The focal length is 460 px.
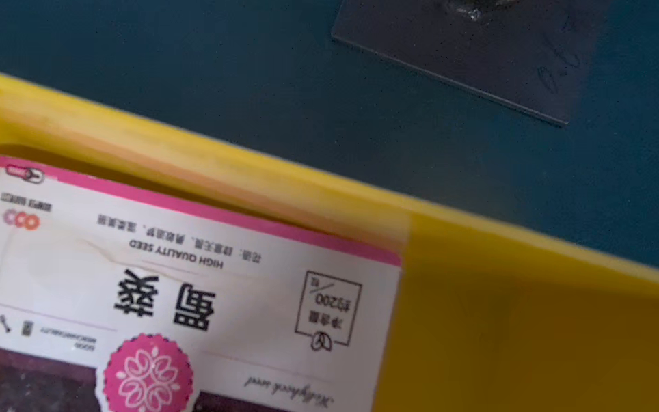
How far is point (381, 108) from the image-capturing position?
294 millimetres

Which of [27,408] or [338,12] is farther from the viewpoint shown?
[338,12]

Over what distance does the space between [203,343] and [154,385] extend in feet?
0.051

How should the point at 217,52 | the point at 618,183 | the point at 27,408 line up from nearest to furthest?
the point at 27,408
the point at 217,52
the point at 618,183

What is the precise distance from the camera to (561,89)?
0.311 m

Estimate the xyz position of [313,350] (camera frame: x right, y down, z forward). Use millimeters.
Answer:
(-5, 35, 120)

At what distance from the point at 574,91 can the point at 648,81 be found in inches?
1.63

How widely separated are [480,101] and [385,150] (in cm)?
6.1

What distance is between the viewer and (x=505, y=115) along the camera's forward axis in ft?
0.999

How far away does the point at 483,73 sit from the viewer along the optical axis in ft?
1.002

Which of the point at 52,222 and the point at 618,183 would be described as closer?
the point at 52,222

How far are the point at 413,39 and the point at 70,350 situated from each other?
26.1 cm

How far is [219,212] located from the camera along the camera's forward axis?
115 millimetres

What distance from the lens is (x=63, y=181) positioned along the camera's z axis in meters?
0.104

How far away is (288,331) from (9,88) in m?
0.082

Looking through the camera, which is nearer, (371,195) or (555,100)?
(371,195)

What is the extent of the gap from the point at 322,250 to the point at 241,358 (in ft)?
0.111

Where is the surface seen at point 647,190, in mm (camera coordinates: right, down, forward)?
(172, -5, 309)

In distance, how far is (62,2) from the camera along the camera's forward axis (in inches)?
10.81

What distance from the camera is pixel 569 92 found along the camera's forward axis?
312mm

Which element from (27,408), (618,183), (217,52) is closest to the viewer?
(27,408)

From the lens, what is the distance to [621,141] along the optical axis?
0.312 m

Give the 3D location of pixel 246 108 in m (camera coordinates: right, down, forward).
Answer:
(-0.052, -0.055, 0.282)
